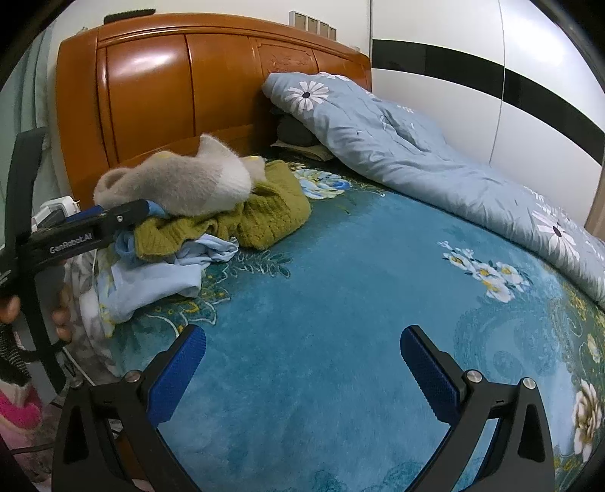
depth reading for the spot at column 451, row 282 - 327 millimetres
the beige sweater at pixel column 181, row 186 depth estimate - 259 millimetres
depth reading for the pale blue shirt at pixel column 159, row 276 - 251 millimetres
further back: the green knit at pixel column 272, row 215 or the spot at column 255, row 84 - the spot at column 255, row 84
the spot at column 229, row 258 observed depth - 342 millimetres
